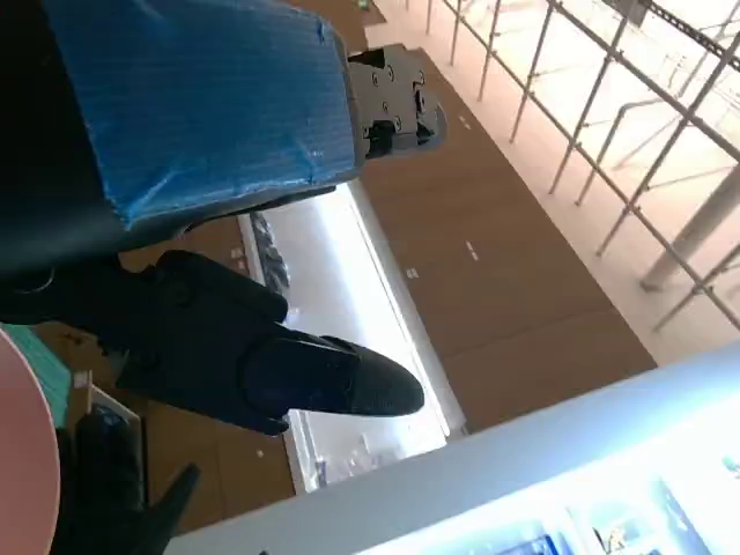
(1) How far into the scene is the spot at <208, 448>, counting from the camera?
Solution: 1.81 m.
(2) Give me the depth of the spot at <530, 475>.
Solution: 1.00 m.
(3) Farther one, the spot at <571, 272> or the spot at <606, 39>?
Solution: The spot at <606, 39>.
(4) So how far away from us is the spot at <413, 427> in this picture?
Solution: 1.89 m.
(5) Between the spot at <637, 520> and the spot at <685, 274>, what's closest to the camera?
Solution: The spot at <637, 520>.
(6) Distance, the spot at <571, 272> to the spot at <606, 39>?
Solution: 1.95 m.
